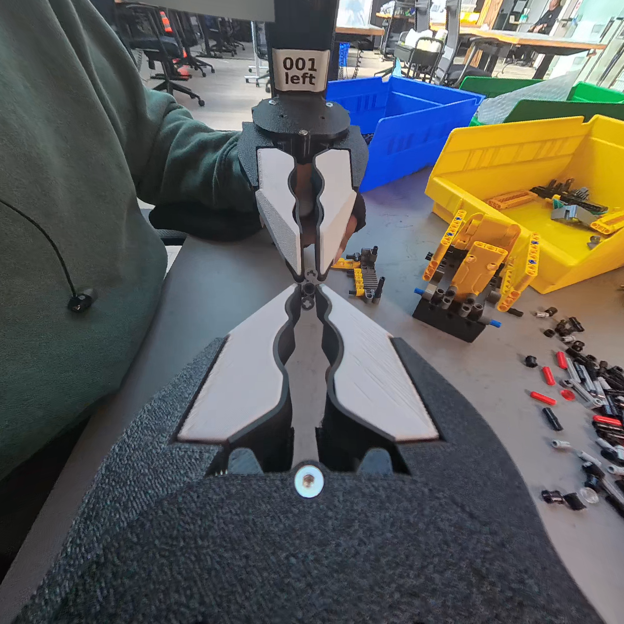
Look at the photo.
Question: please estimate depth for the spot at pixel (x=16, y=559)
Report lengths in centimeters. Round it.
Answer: 14cm

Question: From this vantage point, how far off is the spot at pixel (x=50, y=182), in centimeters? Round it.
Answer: 17cm

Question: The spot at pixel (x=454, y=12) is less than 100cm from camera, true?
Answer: Nope

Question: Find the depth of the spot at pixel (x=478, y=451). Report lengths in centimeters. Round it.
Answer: 6cm

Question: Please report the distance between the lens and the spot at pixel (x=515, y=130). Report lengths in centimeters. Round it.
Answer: 35cm

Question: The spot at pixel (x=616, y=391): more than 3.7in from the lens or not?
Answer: Yep

